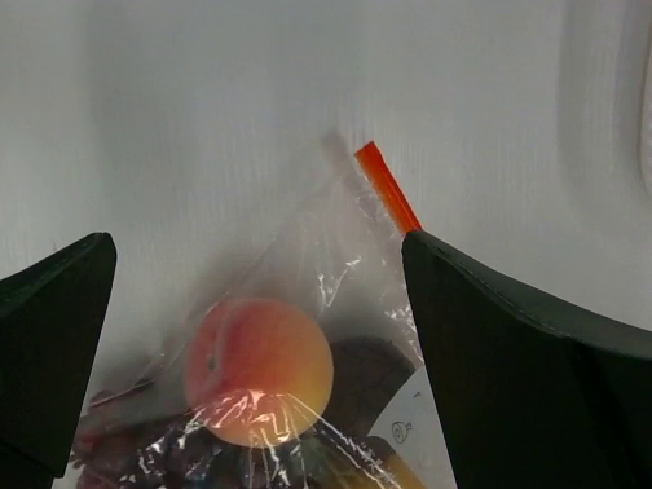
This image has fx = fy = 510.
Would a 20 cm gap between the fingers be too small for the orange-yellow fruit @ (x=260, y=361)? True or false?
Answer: False.
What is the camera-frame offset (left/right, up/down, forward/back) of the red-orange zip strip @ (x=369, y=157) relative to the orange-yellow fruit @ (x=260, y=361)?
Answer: 6.5 cm to the right, 10.0 cm up, 5.5 cm forward.
